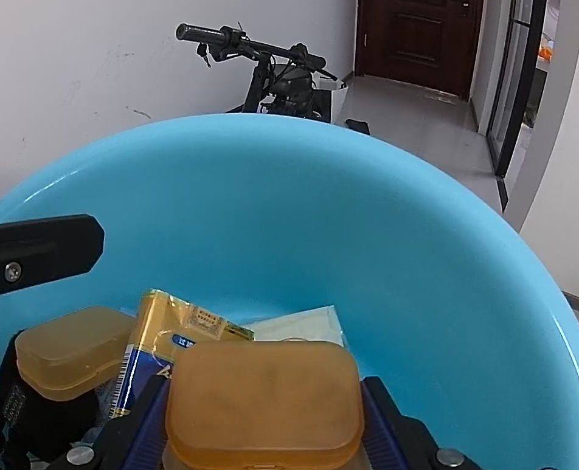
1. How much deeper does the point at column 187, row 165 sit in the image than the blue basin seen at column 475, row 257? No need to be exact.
48 millimeters
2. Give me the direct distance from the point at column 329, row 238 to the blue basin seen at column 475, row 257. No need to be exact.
67 millimeters
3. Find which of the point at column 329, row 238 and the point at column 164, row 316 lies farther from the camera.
the point at column 329, row 238
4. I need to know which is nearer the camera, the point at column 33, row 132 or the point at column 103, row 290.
the point at column 103, row 290
